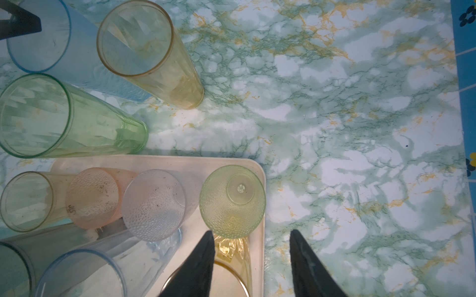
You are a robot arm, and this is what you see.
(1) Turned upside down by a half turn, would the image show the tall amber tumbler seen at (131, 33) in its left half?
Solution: no
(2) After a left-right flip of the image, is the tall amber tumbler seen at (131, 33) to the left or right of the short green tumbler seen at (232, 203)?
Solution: right
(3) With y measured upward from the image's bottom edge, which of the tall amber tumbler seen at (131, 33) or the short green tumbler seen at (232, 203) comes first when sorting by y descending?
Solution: the tall amber tumbler
